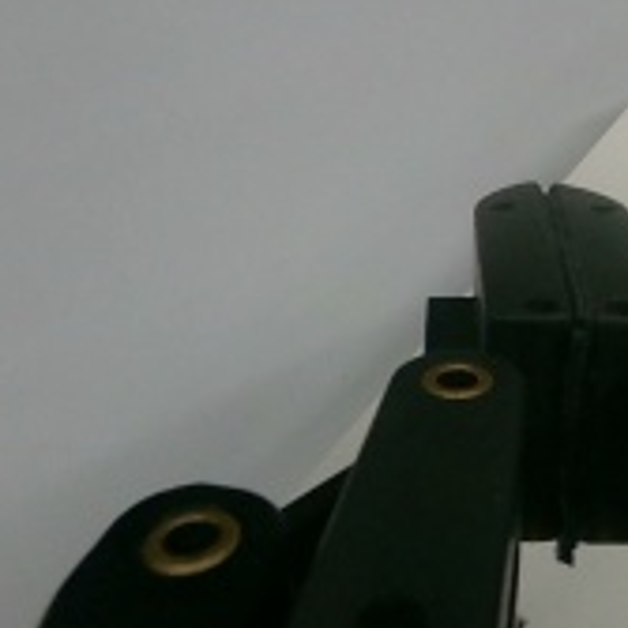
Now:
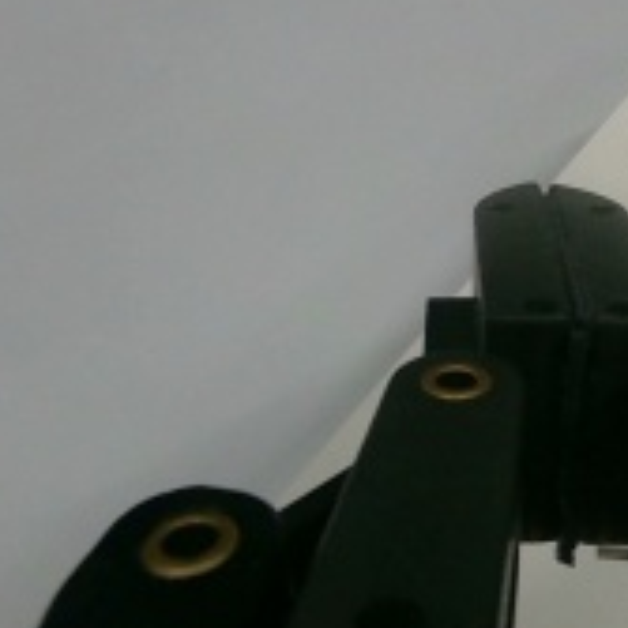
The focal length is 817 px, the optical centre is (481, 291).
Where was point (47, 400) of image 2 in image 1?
[49, 359]
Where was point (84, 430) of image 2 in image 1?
[90, 391]
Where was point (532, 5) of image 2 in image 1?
out of view
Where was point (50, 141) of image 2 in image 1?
[52, 94]
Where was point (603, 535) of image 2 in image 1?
on the gripper
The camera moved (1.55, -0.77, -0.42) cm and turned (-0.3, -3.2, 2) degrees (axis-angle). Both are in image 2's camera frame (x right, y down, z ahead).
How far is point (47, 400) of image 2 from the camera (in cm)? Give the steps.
Match in image 1: (49, 359)
Lens distortion: small
Without the rotation = (49, 359) rotated by (0.3, 3.2, -2) degrees = (108, 367)
Disparity in x = 108 − 47 = 61 px
Pixels from centre = 108 − 481 = -373 px
Depth = (focal length × move right − pixels from centre × move ahead) ÷ disparity = (817 × 1.55 − (-373) × (-0.42)) ÷ 61 = (1266.35 − 156.66) ÷ 61 = 1109.69 ÷ 61 = 18.2 cm
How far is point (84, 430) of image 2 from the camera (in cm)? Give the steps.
Match in image 1: (90, 391)
Lens distortion: small
Without the rotation = (90, 391) rotated by (0.3, 3.2, -2) degrees = (148, 397)
Disparity in x = 148 − 84 = 64 px
Pixels from centre = 148 − 481 = -333 px
Depth = (focal length × move right − pixels from centre × move ahead) ÷ disparity = (817 × 1.55 − (-333) × (-0.42)) ÷ 64 = (1266.35 − 139.86) ÷ 64 = 1126.49 ÷ 64 = 17.6 cm
